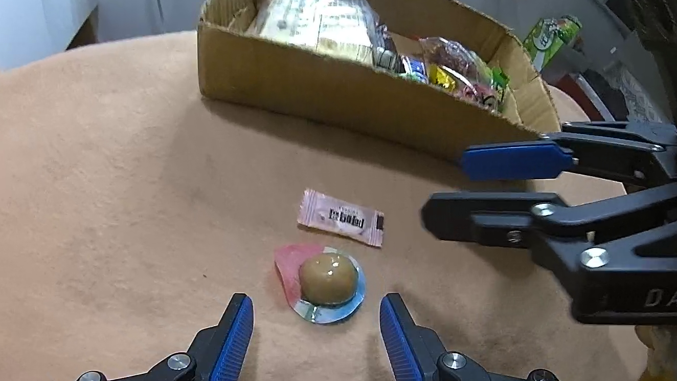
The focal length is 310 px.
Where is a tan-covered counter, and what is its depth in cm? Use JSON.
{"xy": [66, 197], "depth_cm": 14.4}
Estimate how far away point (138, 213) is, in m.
0.152
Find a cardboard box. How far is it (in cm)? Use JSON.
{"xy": [322, 94], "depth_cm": 17.3}
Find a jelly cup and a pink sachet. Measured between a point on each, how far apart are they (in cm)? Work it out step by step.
Jelly cup: at (326, 281), depth ≈ 14.5 cm
Pink sachet: at (340, 218), depth ≈ 17.4 cm
Offset across the image ≈ 3.1 cm
Depth offset = 17.4 − 14.5 = 2.9 cm
Straight-line distance = √(offset across the image² + depth offset²) = √(3.1² + 2.9²) = 4.2 cm
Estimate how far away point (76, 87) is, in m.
0.177
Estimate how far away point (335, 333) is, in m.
0.149
